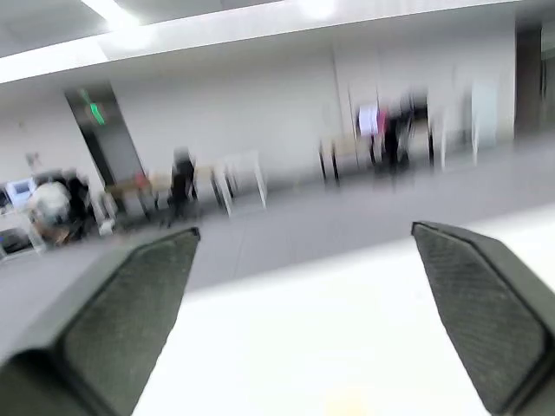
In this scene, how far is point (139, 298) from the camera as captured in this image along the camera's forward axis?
0.07 meters

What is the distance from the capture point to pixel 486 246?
0.219 ft

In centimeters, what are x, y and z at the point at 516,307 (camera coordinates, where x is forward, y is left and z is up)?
(5.3, -4.6, -1.7)

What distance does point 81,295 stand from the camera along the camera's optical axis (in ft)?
0.18

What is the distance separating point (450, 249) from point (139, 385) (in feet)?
0.30

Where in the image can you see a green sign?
(95, 113)

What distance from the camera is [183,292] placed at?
0.284 ft

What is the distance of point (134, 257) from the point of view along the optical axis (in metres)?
0.06

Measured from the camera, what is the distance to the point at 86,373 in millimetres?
50

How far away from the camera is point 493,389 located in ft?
0.19

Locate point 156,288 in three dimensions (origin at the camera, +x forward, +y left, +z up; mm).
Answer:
(72, 36, -18)

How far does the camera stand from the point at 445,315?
8.1cm

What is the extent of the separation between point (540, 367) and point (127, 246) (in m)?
0.09
